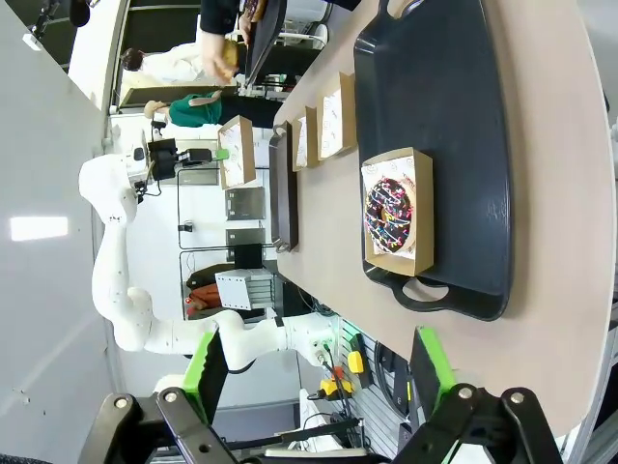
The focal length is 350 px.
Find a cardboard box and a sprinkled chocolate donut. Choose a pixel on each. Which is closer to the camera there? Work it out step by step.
Cardboard box: pixel (235, 135), depth ≈ 72.1 cm
Sprinkled chocolate donut: pixel (389, 210), depth ≈ 41.7 cm
Compare the depths: 41.7 < 72.1
Closer to the camera: sprinkled chocolate donut
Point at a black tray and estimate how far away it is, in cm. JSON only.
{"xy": [428, 82], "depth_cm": 37.8}
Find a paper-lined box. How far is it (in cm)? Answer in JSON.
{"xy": [342, 130], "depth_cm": 57.6}
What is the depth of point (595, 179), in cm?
19.6
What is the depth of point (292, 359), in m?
4.78
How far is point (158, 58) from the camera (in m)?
2.10
